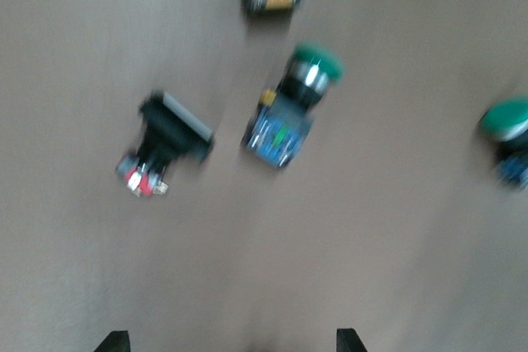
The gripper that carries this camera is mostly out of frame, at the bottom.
Prompt: If the gripper were to line up with the switch at [279, 134], would it shift left or right? Answer in a sentence.
Response: That's right.

Prompt: how much further does the gripper need to advance to be level with the switch at [279, 134]
Tell me briefly.
Response: About 7.8 cm, forward only.

